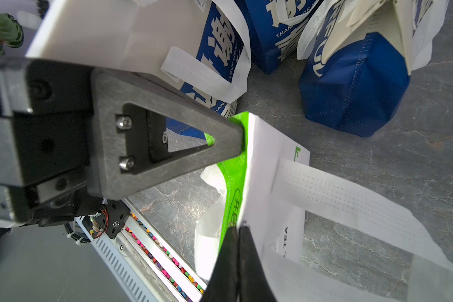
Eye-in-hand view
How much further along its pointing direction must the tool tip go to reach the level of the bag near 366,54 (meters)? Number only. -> 0.156
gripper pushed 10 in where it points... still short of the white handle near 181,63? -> Nope
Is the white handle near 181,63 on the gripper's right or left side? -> left
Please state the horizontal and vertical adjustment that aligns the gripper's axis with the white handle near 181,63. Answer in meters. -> left by 0.059; up by 0.066
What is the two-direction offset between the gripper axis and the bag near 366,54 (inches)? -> right by 5.7; up by 2.8
